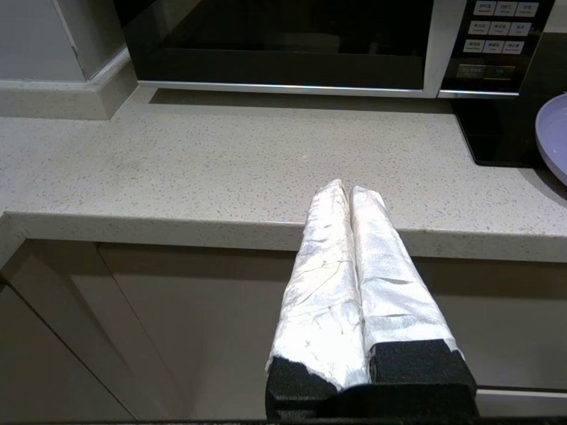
- Guess how far the surface at (x=421, y=113) is from the lens.
- 480 millimeters, roughly.
- The surface at (x=449, y=280) vs the surface at (x=87, y=39): is the first one farther from the camera? (Y/N)
- N.
- Estimate depth: the surface at (x=30, y=200).
- It's about 419 millimeters away.
